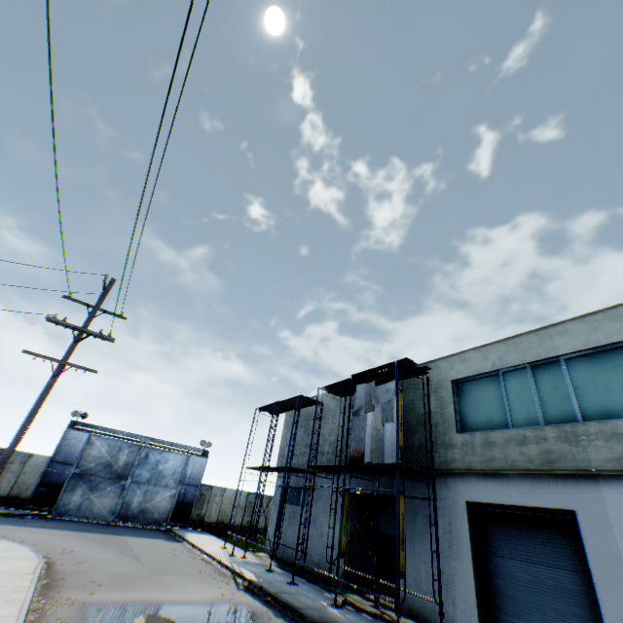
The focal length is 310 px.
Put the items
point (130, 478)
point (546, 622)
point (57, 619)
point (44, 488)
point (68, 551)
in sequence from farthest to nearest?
point (130, 478), point (44, 488), point (68, 551), point (546, 622), point (57, 619)

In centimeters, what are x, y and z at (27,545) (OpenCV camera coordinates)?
(-1154, 952, 1266)

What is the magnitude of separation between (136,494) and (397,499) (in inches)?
943

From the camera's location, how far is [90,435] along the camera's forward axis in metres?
25.1

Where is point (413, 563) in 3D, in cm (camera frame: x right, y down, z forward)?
(413, 1022, 1265)

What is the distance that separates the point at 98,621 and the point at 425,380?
14.2m

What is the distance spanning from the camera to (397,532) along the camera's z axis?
10555 mm

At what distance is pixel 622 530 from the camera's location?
8.41 metres

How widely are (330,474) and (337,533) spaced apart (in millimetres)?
3020

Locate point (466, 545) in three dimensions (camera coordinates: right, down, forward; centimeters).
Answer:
(565, 851, 1133)

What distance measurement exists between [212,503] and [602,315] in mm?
31247

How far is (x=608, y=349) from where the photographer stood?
10.3m

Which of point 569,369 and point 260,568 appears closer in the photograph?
point 569,369

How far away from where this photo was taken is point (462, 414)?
44.4ft

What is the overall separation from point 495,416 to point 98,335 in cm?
1599

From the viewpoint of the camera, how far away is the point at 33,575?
9.43 metres

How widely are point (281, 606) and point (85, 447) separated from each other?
21712 millimetres

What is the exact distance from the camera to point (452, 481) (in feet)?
41.6

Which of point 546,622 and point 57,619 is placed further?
point 546,622

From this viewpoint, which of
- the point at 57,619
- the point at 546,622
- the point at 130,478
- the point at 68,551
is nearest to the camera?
the point at 57,619

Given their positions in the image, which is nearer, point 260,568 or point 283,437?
point 260,568

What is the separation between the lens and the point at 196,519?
2727 centimetres

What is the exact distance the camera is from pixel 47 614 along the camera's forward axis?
7633 millimetres
